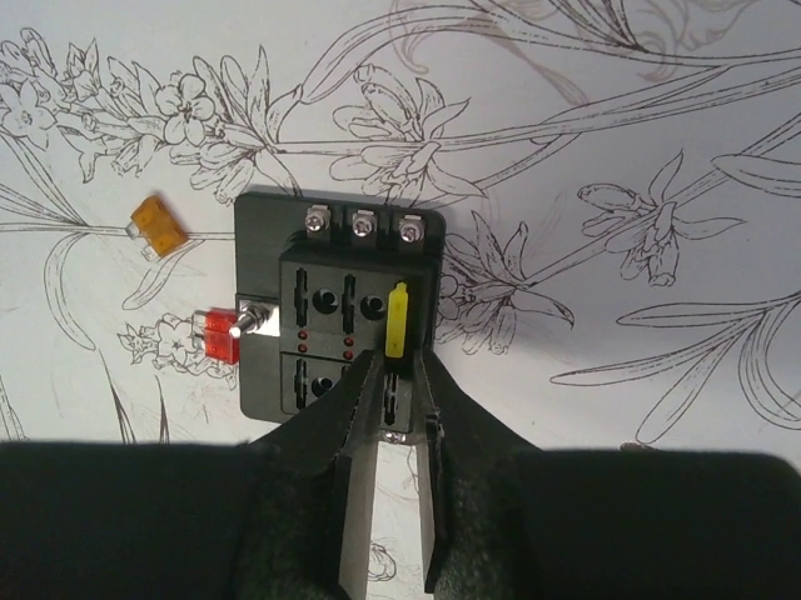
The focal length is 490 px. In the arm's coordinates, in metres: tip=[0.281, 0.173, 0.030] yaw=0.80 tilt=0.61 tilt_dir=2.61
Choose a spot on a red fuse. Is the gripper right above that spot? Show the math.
Red fuse: at (220, 338)
Where the gripper would land: (387, 358)
Error right in the picture ~ -0.067 m
Error up in the picture ~ -0.005 m (measured in the arm's xy plane; from this camera angle, the point appears above the landing spot)
Picture right, in the arm's axes = (cos(yaw), sin(yaw)) = (cos(0.80), sin(0.80)) = (0.697, 0.717)
Picture up, in the arm's axes = (-sin(yaw), cos(yaw)) = (-0.717, 0.697)
Move = error right * picture right + error up * picture up = -0.067 * (0.697, 0.717) + (-0.005) * (-0.717, 0.697) = (-0.043, -0.052) m
New position = tip + move = (0.281, 0.173) + (-0.043, -0.052) = (0.238, 0.121) m
Distance to move = sqrt((-0.043)**2 + (-0.052)**2) = 0.067 m
Lined up (within 0.02 m)? 0.067 >= 0.02, so no
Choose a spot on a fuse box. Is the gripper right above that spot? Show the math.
Fuse box: at (313, 325)
Where the gripper would land: (387, 358)
Error right in the picture ~ -0.025 m
Error up in the picture ~ 0.007 m
Picture right, in the arm's axes = (cos(yaw), sin(yaw)) = (cos(0.80), sin(0.80)) = (0.697, 0.717)
Picture up, in the arm's axes = (-sin(yaw), cos(yaw)) = (-0.717, 0.697)
Move = error right * picture right + error up * picture up = -0.025 * (0.697, 0.717) + 0.007 * (-0.717, 0.697) = (-0.022, -0.013) m
New position = tip + move = (0.281, 0.173) + (-0.022, -0.013) = (0.259, 0.160) m
Distance to move = sqrt((-0.022)**2 + (-0.013)**2) = 0.026 m
Lined up (within 0.02 m)? 0.026 >= 0.02, so no
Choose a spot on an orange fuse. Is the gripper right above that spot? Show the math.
Orange fuse: at (159, 223)
Where the gripper would land: (387, 358)
Error right in the picture ~ -0.085 m
Error up in the picture ~ 0.037 m
Picture right, in the arm's axes = (cos(yaw), sin(yaw)) = (cos(0.80), sin(0.80)) = (0.697, 0.717)
Picture up, in the arm's axes = (-sin(yaw), cos(yaw)) = (-0.717, 0.697)
Move = error right * picture right + error up * picture up = -0.085 * (0.697, 0.717) + 0.037 * (-0.717, 0.697) = (-0.086, -0.035) m
New position = tip + move = (0.281, 0.173) + (-0.086, -0.035) = (0.195, 0.138) m
Distance to move = sqrt((-0.086)**2 + (-0.035)**2) = 0.093 m
Lined up (within 0.02 m)? 0.093 >= 0.02, so no
